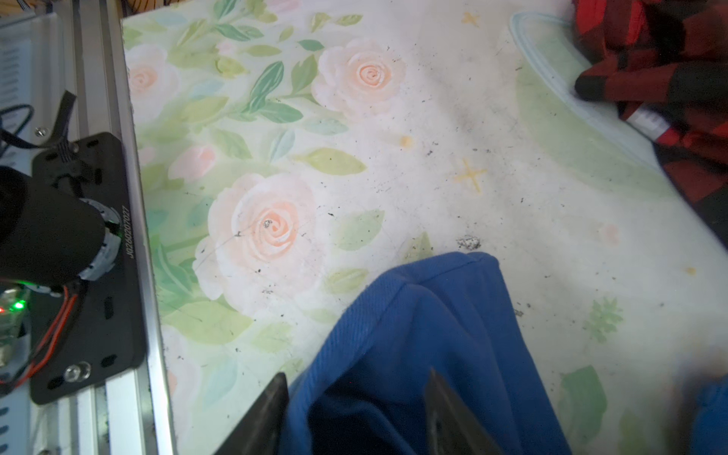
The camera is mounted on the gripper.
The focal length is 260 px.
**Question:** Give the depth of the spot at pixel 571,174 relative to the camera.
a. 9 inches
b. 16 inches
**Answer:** a.

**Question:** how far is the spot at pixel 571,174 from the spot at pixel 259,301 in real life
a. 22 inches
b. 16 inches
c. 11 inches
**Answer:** c.

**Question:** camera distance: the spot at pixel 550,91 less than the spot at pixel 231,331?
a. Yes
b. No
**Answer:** b.

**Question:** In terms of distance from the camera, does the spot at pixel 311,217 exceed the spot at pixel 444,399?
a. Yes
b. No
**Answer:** a.

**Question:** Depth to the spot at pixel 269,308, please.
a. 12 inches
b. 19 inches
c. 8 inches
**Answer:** c.

